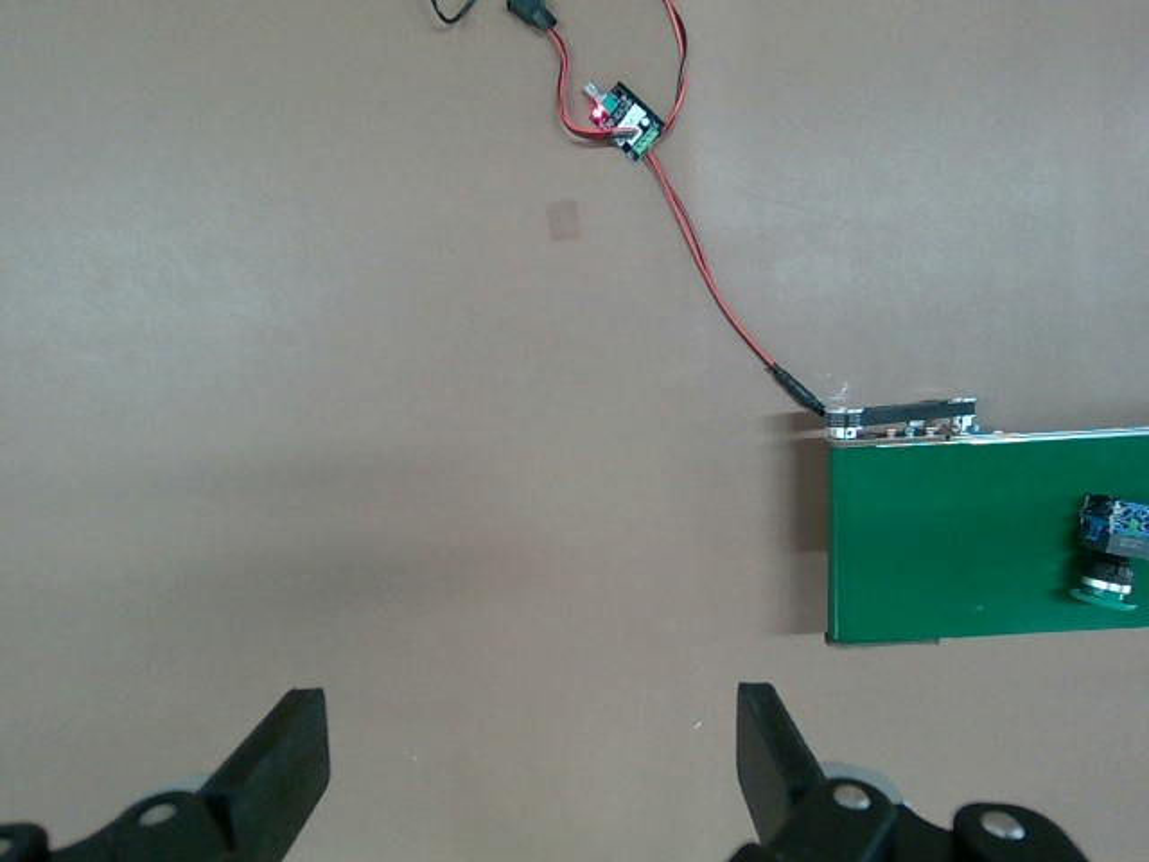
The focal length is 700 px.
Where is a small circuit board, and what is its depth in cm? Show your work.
Pixel: (620, 108)
Edge pixels: (589, 83), (651, 146)
Apparent span = √((651 - 589)² + (146 - 83)²) = 88 px
Actual span ≈ 6.6 cm
Distance = focal length × actual span / apparent span = 700 × 6.6 / 88 = 52.5 cm
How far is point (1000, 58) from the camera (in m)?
0.520
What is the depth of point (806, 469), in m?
0.568
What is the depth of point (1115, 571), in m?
0.495
